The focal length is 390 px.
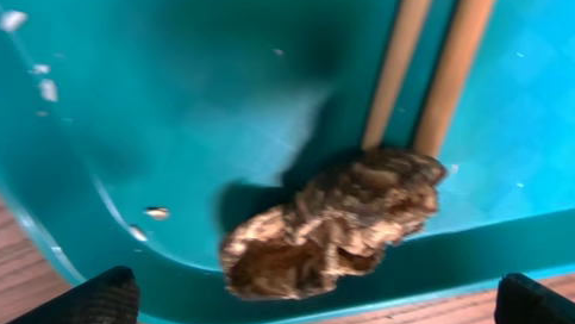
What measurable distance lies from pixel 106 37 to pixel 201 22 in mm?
24

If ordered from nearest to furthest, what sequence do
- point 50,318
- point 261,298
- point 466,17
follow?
point 50,318, point 466,17, point 261,298

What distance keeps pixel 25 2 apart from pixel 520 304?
5.24 inches

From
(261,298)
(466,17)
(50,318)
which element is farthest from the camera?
(261,298)

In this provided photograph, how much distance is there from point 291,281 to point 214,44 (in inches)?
2.67

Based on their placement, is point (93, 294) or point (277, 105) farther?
point (277, 105)

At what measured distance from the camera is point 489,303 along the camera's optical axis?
15.3cm

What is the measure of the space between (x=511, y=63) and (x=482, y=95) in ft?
0.036

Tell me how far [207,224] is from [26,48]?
6.9 centimetres

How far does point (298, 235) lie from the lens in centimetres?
10.9

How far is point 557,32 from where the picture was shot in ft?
0.310

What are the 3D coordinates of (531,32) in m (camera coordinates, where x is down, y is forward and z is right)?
(-0.034, 0.095, 0.064)

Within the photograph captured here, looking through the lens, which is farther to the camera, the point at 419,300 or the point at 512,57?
the point at 419,300

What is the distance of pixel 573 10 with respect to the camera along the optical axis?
9.1 centimetres

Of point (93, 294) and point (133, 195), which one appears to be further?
point (133, 195)

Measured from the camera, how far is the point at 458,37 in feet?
0.306

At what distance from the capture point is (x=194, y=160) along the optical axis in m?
0.117

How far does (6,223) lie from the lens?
0.134m

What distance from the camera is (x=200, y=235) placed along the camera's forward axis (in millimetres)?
131

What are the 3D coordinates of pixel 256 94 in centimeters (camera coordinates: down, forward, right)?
(-1.8, 10.5, -0.8)

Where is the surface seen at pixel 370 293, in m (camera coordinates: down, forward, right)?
(0.044, 0.128, 0.028)

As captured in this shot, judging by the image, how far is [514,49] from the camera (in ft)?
0.319
